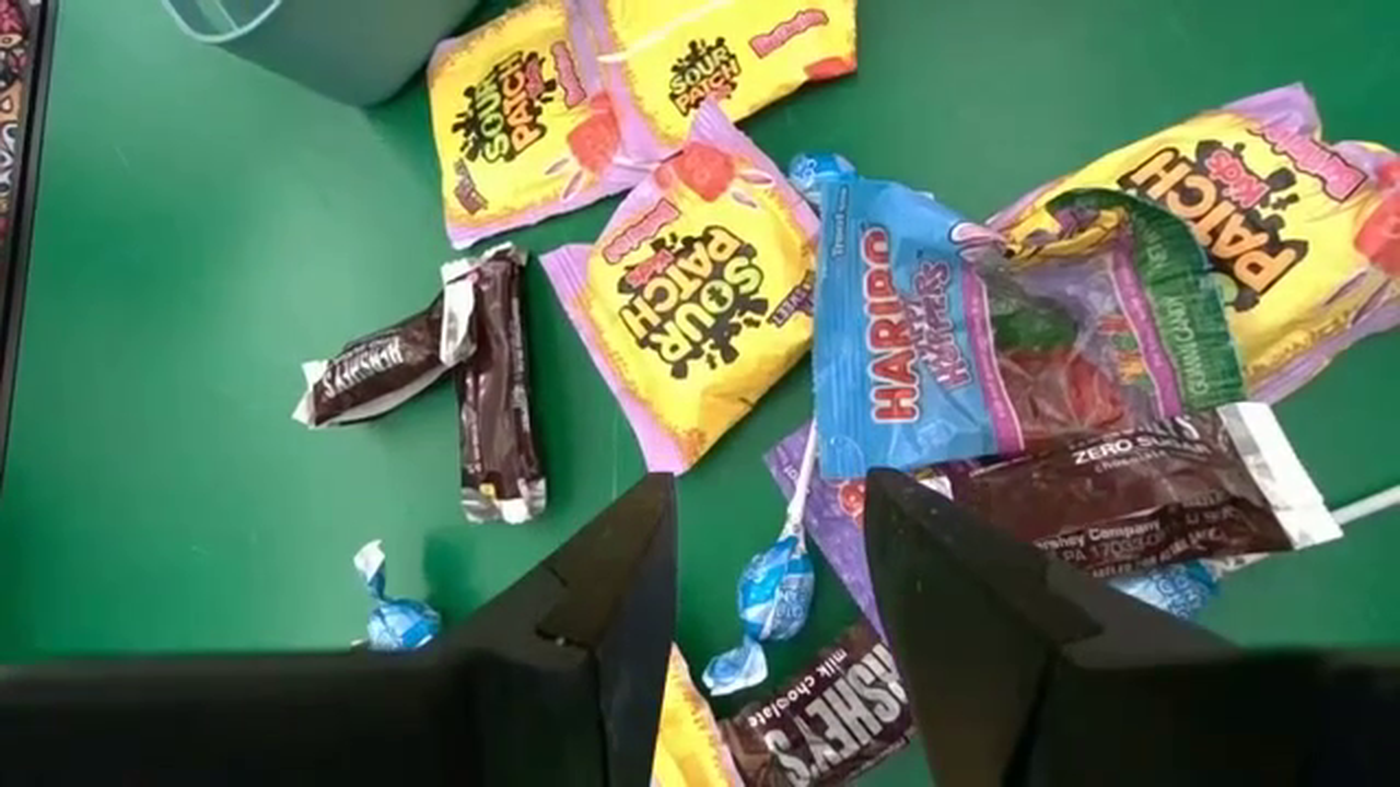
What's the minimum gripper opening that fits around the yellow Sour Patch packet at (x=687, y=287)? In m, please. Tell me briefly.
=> 0.073m
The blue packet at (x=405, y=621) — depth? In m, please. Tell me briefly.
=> 0.213m or so.
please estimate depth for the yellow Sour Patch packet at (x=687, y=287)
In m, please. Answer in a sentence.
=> The depth is 0.195m.
